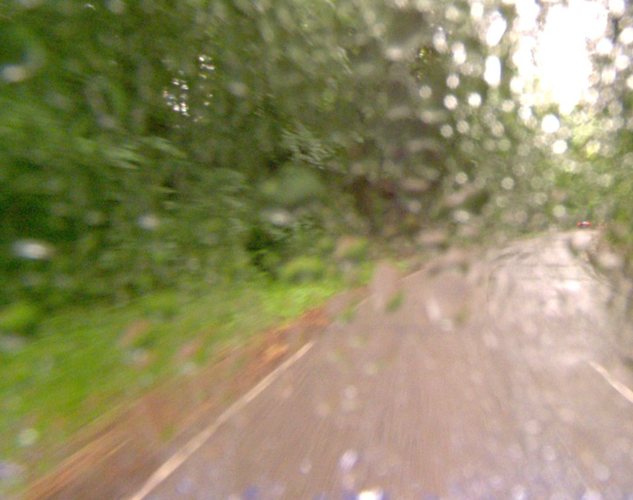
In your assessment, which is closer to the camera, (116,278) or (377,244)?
(116,278)

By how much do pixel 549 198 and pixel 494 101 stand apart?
30.5 metres

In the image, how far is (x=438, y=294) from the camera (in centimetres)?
1195

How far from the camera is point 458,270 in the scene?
17.1m

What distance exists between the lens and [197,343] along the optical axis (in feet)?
22.3

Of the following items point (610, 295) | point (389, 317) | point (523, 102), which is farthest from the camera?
point (523, 102)

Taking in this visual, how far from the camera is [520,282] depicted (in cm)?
1374

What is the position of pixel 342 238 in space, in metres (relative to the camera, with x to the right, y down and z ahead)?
(1.27, -0.48, 22.77)

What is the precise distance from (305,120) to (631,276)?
12141 mm

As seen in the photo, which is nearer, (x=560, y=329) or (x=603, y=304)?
(x=560, y=329)

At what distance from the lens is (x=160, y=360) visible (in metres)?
6.33

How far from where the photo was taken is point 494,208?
166 ft

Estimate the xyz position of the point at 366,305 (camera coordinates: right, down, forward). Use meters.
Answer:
(1.12, 1.15, 11.35)

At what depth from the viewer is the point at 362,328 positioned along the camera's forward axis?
9.07 meters

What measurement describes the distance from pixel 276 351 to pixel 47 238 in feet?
20.6

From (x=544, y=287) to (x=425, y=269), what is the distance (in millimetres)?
5692

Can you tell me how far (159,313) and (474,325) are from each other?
558 cm

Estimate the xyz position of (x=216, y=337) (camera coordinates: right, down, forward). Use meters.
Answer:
(-1.25, 1.17, 7.74)

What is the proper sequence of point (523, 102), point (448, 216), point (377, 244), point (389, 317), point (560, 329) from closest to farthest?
point (560, 329), point (389, 317), point (377, 244), point (448, 216), point (523, 102)

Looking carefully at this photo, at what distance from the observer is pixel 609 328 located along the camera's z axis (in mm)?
7867

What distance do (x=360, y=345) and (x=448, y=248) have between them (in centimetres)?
2018

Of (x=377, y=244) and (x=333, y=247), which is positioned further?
(x=377, y=244)

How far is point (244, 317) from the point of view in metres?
8.52
